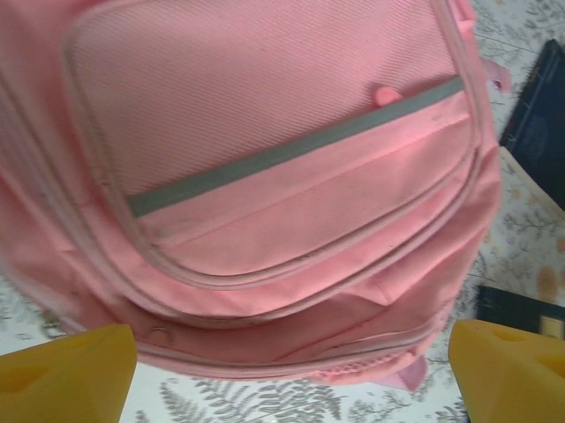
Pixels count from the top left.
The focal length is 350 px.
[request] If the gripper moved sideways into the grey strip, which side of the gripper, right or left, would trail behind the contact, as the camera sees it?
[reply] right
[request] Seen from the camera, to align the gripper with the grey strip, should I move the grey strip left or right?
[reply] right
